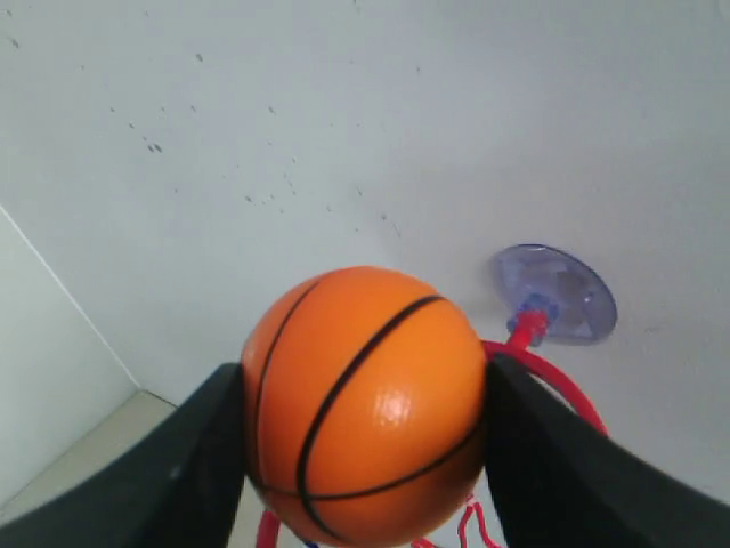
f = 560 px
How far does the spot at pixel <534, 289> lie from the point of view of this shot in centimeters? The estimated depth of the spot at pixel <534, 289> from the camera is 18.7 centimeters.
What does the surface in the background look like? It is a plain, pale grey or white surface with small dark specks on it.
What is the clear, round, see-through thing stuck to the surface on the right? It is a clear suction cup.
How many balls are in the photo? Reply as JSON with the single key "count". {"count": 1}
